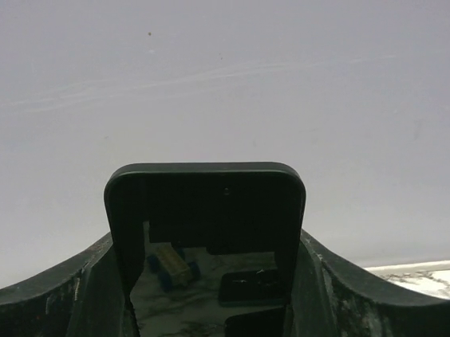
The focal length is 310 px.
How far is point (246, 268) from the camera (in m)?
0.12
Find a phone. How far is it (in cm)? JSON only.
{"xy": [250, 288], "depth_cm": 12.8}
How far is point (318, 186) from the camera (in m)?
0.29
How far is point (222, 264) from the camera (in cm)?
12.1
